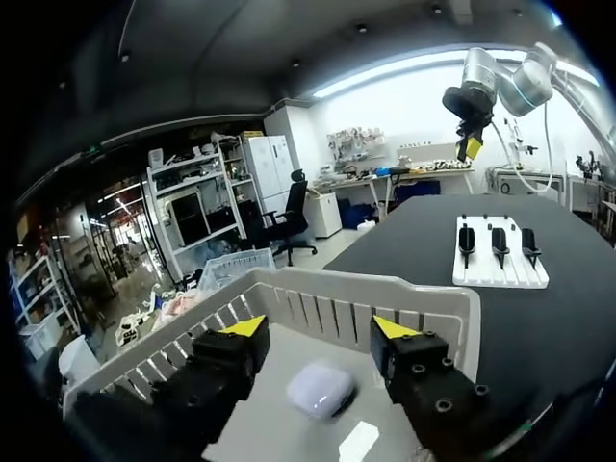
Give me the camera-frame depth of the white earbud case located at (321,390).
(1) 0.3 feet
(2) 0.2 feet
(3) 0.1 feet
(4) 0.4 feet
4
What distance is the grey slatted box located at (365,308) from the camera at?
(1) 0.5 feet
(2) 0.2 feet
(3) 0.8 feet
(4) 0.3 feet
1
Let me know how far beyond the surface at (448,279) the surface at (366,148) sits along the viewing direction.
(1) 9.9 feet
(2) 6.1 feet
1
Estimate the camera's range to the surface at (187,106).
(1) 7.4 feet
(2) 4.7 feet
1
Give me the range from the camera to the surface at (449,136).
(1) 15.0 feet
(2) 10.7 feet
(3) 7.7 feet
3
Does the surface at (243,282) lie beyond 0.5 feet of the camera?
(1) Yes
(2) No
1
